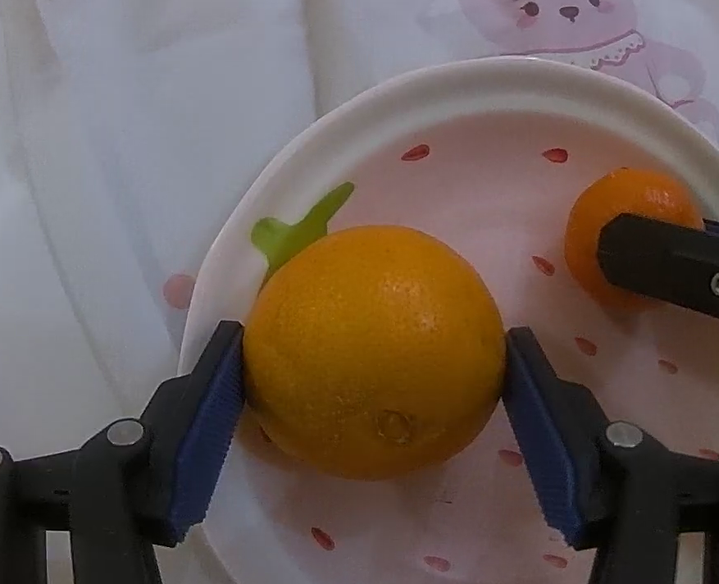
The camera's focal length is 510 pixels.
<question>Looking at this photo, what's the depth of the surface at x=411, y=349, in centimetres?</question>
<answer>10.0 centimetres.</answer>
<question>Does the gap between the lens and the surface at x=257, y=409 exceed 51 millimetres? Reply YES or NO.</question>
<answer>YES.</answer>
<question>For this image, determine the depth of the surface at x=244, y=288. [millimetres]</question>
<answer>134 millimetres.</answer>
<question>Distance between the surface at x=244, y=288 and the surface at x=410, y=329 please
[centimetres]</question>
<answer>5.4 centimetres.</answer>
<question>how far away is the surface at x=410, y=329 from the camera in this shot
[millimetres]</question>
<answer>100 millimetres.</answer>
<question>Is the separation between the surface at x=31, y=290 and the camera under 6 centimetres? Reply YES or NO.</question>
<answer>NO.</answer>
